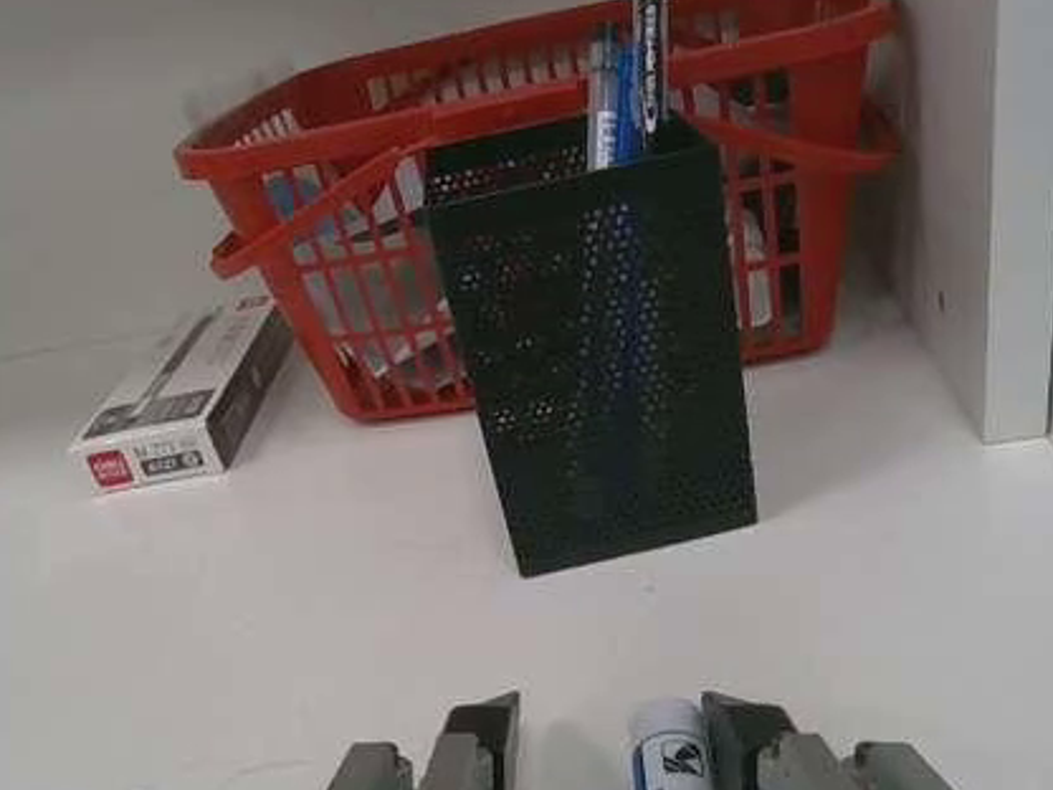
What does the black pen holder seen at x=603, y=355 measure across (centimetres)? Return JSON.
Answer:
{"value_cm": 7.0}
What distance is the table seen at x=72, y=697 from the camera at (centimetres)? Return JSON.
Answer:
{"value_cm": 28.4}
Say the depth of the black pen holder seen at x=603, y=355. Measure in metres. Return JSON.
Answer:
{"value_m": 0.257}
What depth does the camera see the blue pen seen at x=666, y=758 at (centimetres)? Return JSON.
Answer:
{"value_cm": 20.4}
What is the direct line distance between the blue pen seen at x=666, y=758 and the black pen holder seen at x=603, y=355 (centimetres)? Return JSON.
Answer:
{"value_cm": 10.6}
